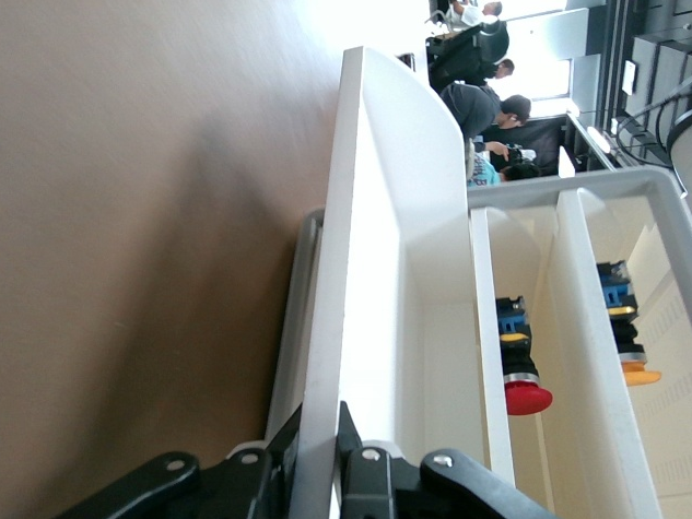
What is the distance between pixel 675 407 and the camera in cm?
24.8

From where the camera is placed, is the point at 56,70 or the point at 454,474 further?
the point at 56,70

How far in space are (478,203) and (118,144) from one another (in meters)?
0.253

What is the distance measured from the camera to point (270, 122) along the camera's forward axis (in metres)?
0.327

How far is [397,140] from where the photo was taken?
0.954 ft

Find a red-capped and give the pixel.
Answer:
[522, 380]

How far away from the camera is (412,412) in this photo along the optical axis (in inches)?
11.96

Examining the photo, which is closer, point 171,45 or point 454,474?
point 454,474

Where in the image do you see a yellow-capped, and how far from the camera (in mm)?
(631, 352), 257 mm

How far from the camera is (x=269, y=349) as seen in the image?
0.312m

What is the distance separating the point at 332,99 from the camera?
1.540 feet

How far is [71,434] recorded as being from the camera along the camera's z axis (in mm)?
162

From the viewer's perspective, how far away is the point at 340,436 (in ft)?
0.414

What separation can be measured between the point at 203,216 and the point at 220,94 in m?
0.081

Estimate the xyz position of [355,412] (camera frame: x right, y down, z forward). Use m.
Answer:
(0.005, 0.080, 0.220)

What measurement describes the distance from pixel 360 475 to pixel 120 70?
0.644ft

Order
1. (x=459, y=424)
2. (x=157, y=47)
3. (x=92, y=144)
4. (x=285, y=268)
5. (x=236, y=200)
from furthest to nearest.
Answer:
(x=285, y=268), (x=459, y=424), (x=236, y=200), (x=157, y=47), (x=92, y=144)

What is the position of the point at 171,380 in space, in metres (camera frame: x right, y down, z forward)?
(-0.089, 0.062, 0.215)
